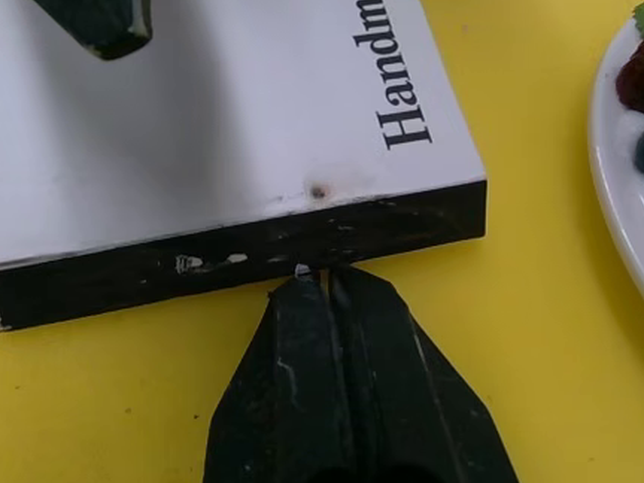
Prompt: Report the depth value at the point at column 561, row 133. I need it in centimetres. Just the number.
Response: 12.8

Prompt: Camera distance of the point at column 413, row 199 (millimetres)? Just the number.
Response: 95

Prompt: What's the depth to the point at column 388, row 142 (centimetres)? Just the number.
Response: 9.7

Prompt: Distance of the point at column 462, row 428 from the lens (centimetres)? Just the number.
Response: 6.7

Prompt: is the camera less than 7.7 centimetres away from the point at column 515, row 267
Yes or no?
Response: No.

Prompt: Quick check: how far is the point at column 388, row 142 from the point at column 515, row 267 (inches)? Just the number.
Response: 1.4

